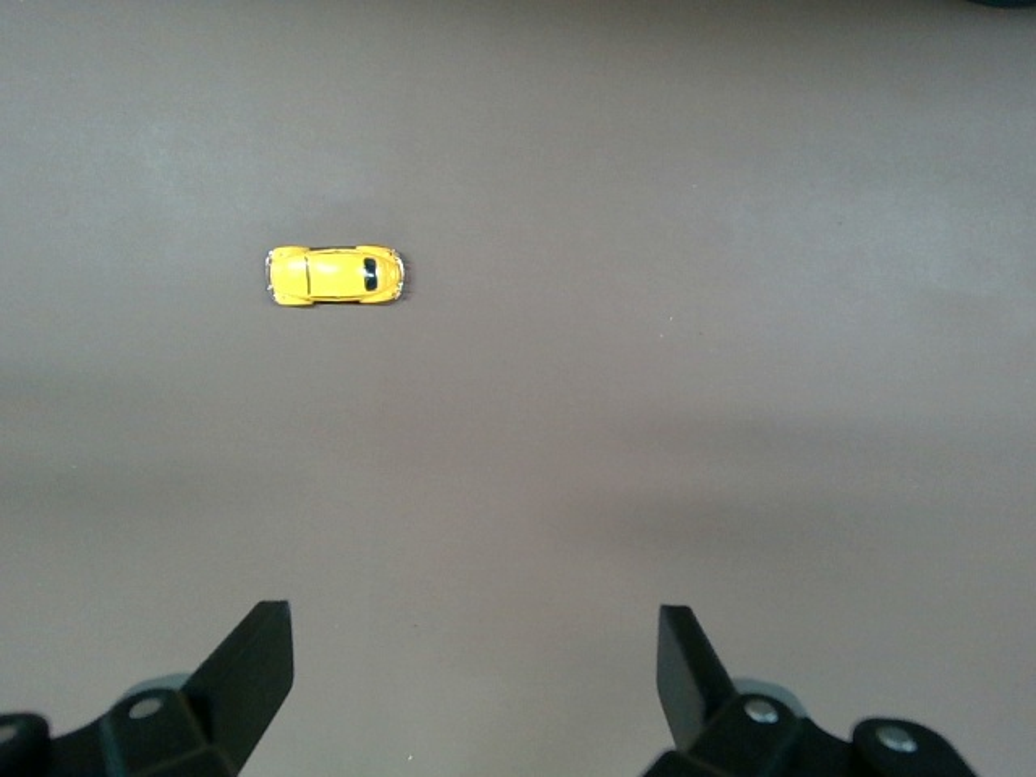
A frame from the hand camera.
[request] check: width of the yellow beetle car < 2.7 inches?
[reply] Yes.
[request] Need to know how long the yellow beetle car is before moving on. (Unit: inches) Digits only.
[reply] 4
